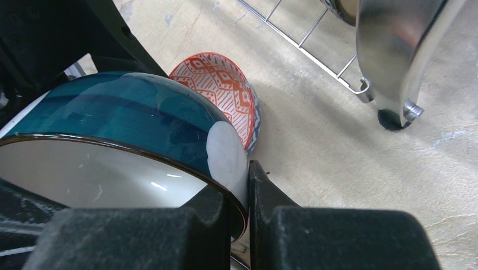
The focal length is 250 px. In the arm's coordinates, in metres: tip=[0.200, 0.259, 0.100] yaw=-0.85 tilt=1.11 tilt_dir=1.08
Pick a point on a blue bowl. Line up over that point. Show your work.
Blue bowl: pixel (129, 113)
Where the gripper would land: (299, 163)
Error right in the picture ≈ 0.010 m (measured in the arm's xy plane; from this camera angle, the point appears left of the landing spot)
Error up in the picture ≈ 0.018 m
Picture right, in the arm's axes = (cos(yaw), sin(yaw)) = (cos(-0.85), sin(-0.85)) = (0.660, -0.751)
Picture up, in the arm's axes = (-sin(yaw), cos(yaw)) = (0.751, 0.660)
Move = error right * picture right + error up * picture up = 0.010 * (0.660, -0.751) + 0.018 * (0.751, 0.660) = (0.020, 0.004) m
Target = tip + move = (0.200, 0.259) + (0.020, 0.004) = (0.220, 0.263) m
Distance to move = sqrt(0.020^2 + 0.004^2) = 0.02040 m
Lined up to begin with (within 0.02 m)? 0.02040 >= 0.02, so no
